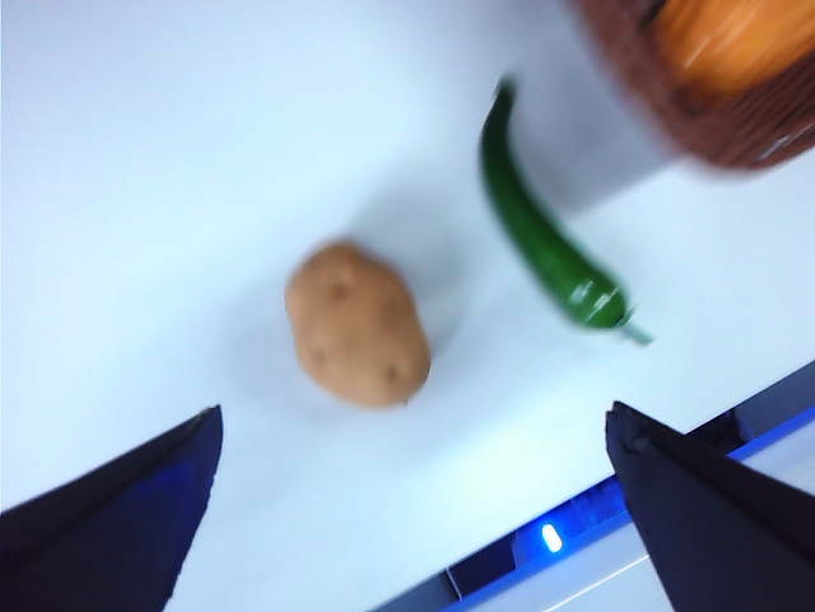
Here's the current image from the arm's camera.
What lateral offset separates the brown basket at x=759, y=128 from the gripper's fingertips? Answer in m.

right 0.15

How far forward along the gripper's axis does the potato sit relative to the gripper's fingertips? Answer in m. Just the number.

0.13

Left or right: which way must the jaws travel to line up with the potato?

left

